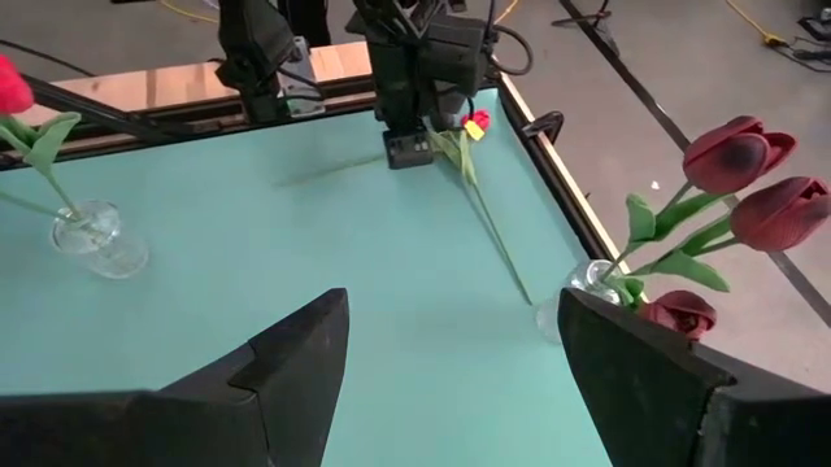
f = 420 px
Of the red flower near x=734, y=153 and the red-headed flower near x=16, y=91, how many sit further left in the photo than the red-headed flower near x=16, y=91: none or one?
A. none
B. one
A

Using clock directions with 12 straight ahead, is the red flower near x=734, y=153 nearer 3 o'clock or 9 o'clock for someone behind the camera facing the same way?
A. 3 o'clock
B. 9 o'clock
A

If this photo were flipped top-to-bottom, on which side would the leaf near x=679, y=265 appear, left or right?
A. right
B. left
A

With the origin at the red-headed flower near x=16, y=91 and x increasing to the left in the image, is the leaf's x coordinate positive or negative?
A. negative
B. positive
A

